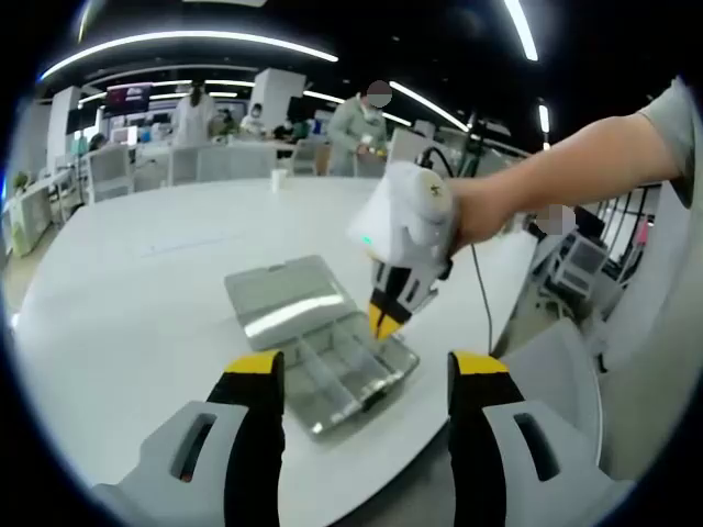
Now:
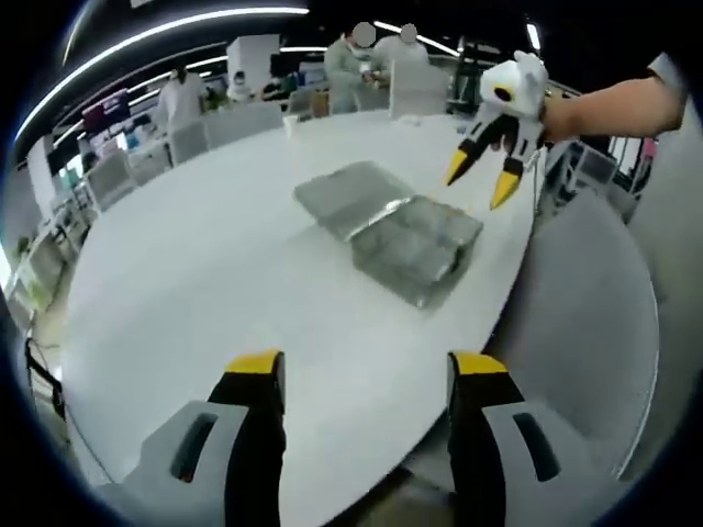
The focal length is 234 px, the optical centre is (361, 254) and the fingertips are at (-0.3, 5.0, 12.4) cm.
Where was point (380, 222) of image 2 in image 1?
[304, 334]
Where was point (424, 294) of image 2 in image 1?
[327, 427]
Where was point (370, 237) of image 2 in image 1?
[290, 349]
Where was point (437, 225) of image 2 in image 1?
[369, 351]
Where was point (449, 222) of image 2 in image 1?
[384, 350]
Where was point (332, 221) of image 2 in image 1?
[252, 320]
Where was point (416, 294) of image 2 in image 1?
[318, 426]
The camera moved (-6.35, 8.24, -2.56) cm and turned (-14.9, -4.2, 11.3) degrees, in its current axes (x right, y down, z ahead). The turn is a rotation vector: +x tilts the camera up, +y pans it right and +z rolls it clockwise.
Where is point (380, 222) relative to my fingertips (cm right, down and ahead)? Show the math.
Match in image 1: (304, 334)
Lens distortion: too large to triangulate
Depth by eye ≈ 30.6 cm
Right of the camera = (x - centre x) · depth / focal length = (380 - 361) · 30.6 / 234 = 2.5 cm
Down from the camera = (y - centre y) · depth / focal length = (222 - 254) · 30.6 / 234 = -4.2 cm
Offset = (right, down, depth) - fingertips = (2.5, -4.2, 30.6) - (-0.3, 5.0, 12.4) = (2.8, -9.2, 18.2) cm
If I closed now, would that point be between the fingertips? no
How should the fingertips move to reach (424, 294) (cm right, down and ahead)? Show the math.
Match in image 1: (327, 427)
Lens distortion: too large to triangulate
Depth by eye ≈ 24.1 cm
Right of the camera ≈ 6.8 cm
Down from the camera ≈ 4.3 cm
Offset = (right, down, depth) - fingertips = (6.8, 4.3, 24.1) - (-0.3, 5.0, 12.4) = (7.1, -0.7, 11.7) cm
If I closed now, would that point be between the fingertips? no
